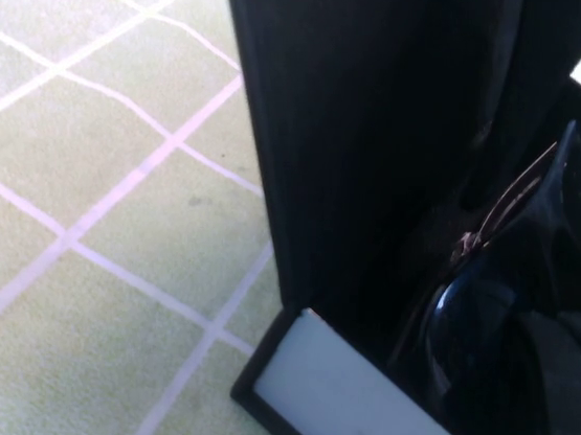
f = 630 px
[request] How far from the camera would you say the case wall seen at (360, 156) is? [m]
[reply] 0.110 m
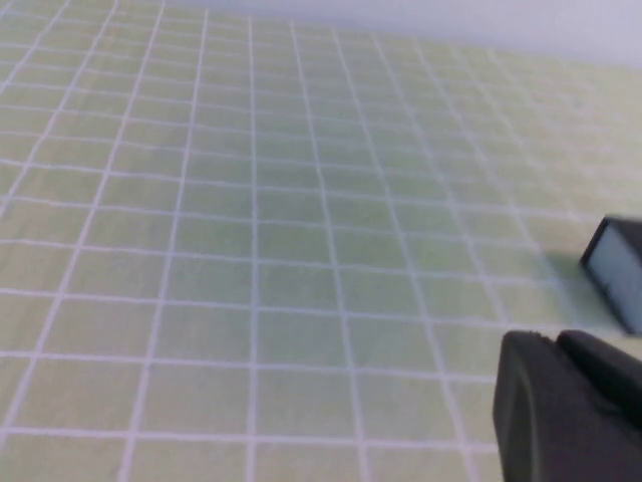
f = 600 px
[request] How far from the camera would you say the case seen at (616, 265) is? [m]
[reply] 0.386 m
